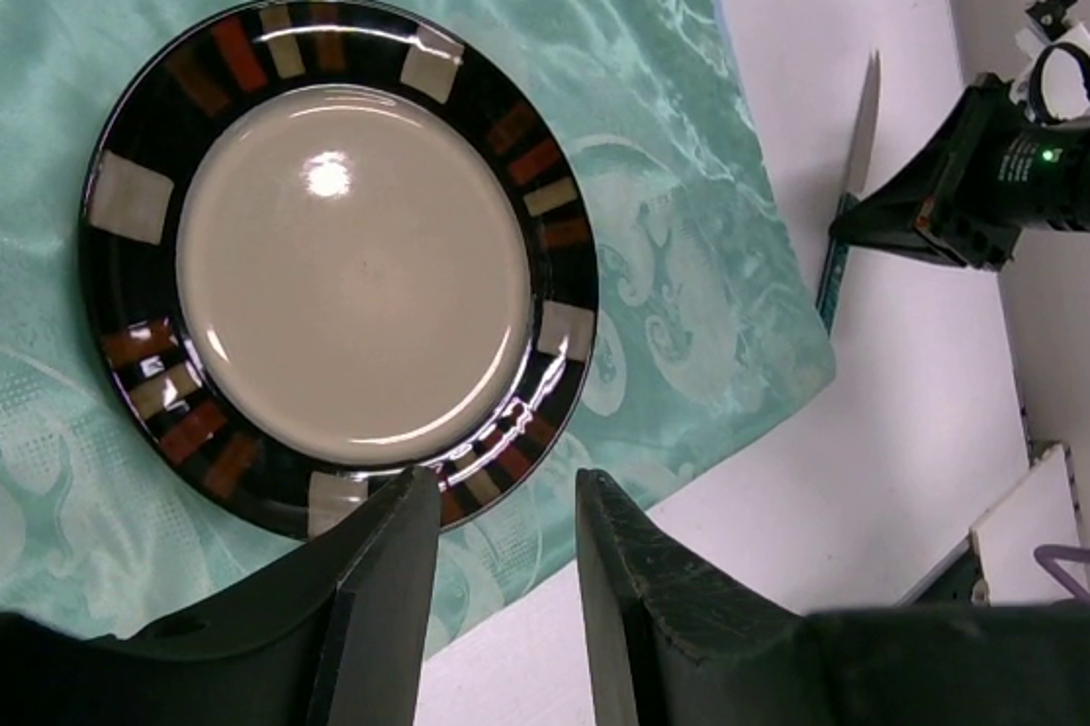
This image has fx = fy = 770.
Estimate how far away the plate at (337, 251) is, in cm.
33.2
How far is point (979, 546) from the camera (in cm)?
64.5
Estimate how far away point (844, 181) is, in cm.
54.0
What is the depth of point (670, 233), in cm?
43.6
